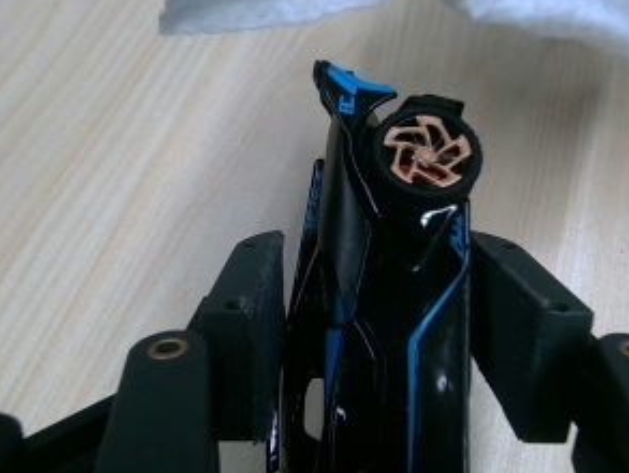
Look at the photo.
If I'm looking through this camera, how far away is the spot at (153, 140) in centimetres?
~17.5 cm
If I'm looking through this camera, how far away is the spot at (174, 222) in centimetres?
~16.1 cm
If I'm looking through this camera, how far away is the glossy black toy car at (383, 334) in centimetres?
~7.6 cm
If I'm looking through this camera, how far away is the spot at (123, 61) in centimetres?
~19.3 cm
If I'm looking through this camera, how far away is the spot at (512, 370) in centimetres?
~7.6 cm
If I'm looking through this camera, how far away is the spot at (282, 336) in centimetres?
~8.8 cm
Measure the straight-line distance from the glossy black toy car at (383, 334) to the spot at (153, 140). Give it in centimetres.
~13.3 cm
